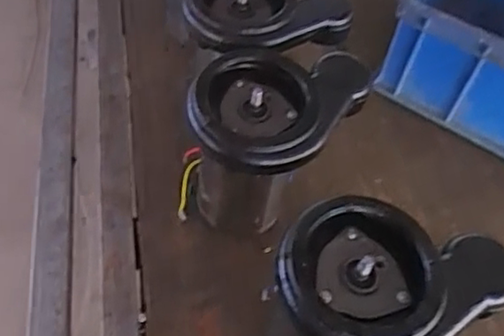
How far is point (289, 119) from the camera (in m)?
0.54
